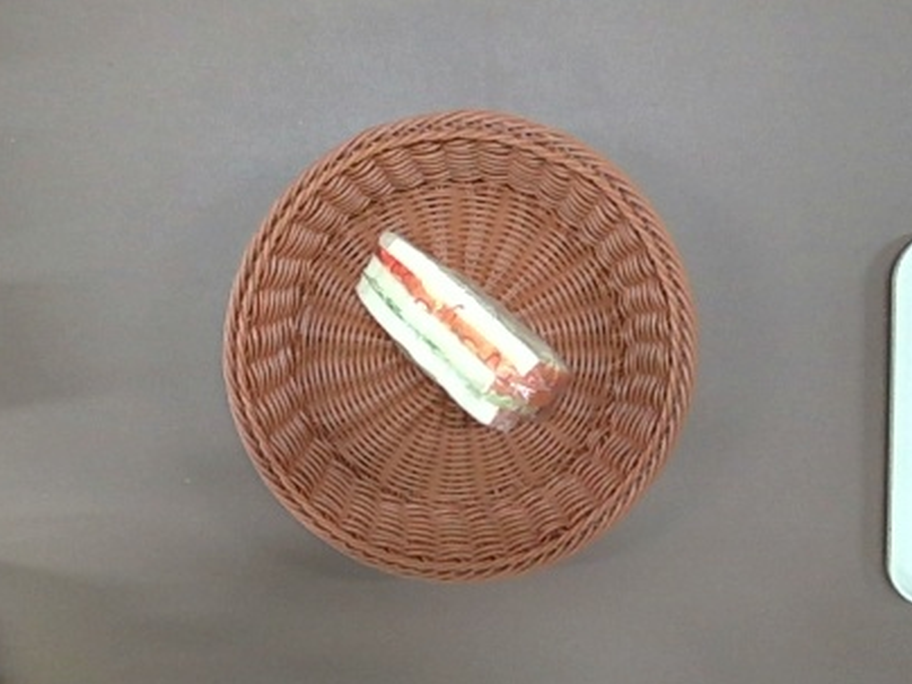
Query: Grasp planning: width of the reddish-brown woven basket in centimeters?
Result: 28.9
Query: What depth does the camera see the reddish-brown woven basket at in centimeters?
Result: 60.5
